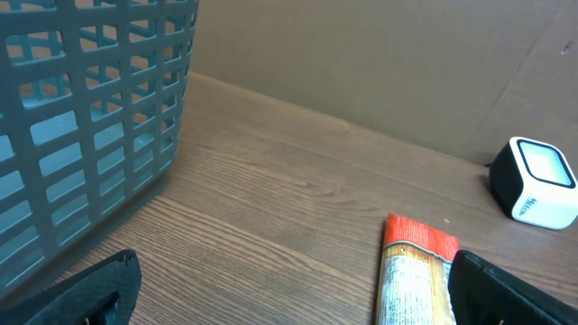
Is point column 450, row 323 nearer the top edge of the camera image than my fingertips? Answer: No.
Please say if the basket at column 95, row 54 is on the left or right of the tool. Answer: Left, that's it.
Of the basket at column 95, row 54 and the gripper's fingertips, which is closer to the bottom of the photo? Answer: The gripper's fingertips are nearer the bottom of the photo than the basket at column 95, row 54.
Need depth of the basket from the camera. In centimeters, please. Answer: Depth: 17.2 cm.
